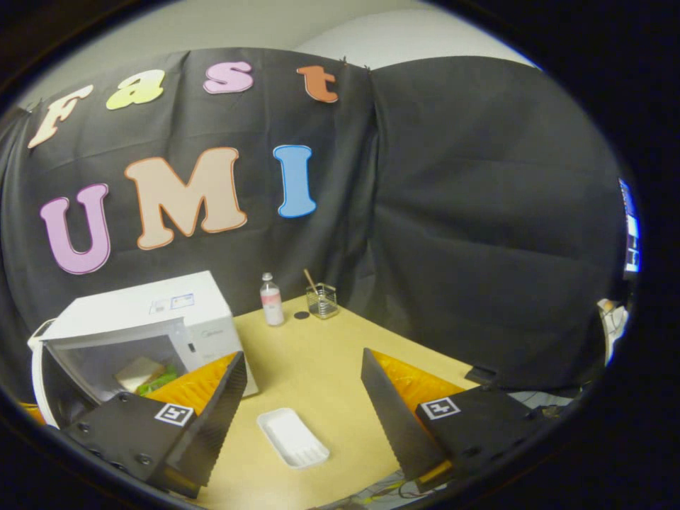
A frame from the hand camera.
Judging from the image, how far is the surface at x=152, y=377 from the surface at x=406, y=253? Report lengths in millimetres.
1016 mm
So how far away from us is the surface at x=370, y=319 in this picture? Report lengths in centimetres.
113.7 cm
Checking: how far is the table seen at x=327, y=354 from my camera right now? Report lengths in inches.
21.4 in
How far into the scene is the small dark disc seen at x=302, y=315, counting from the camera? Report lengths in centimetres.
75.8 cm
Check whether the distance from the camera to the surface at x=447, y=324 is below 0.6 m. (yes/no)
no
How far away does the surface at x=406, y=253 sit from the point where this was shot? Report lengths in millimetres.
972 mm
